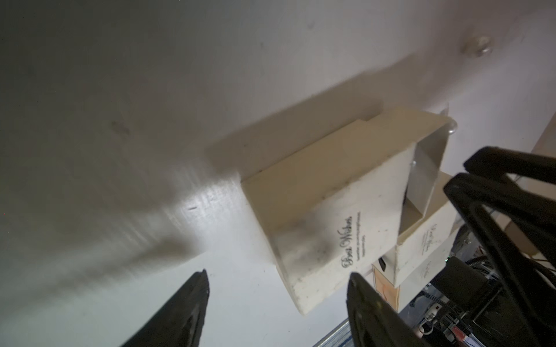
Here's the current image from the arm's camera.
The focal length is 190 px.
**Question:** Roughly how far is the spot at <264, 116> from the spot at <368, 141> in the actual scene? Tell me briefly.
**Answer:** approx 0.055 m

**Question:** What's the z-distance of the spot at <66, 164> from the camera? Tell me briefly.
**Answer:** 0.064 m from the camera.

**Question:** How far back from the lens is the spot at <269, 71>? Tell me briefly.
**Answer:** Estimated at 0.081 m.

